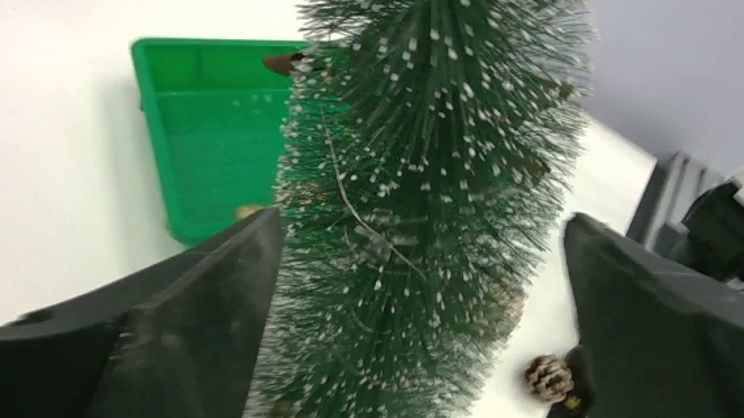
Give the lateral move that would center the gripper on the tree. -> Right 4 mm
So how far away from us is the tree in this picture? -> ~149 mm
